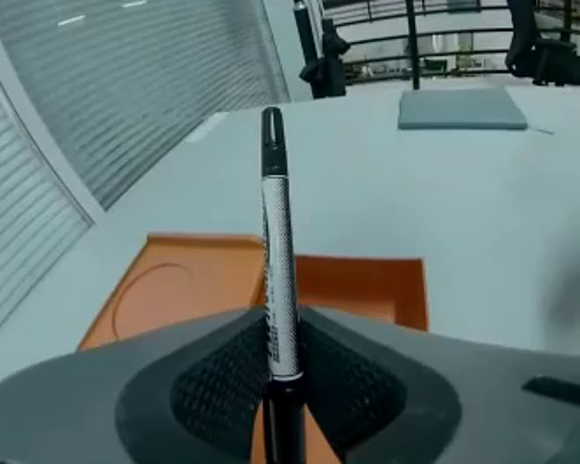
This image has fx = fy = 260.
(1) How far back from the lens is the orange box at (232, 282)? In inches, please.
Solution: The orange box at (232, 282) is at a depth of 8.4 inches.
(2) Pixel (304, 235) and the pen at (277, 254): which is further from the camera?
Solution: As for pixel (304, 235) and the pen at (277, 254), the farther away is pixel (304, 235).
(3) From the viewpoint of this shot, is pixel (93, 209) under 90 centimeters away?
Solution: yes
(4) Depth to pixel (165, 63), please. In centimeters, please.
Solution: The range from the camera to pixel (165, 63) is 56.4 centimeters.
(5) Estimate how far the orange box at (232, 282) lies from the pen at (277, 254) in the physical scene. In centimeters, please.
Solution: As the crow flies, the pen at (277, 254) to the orange box at (232, 282) is 12.5 centimeters.
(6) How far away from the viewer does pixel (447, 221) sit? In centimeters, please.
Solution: From where the picture was taken, pixel (447, 221) is about 27.9 centimeters away.
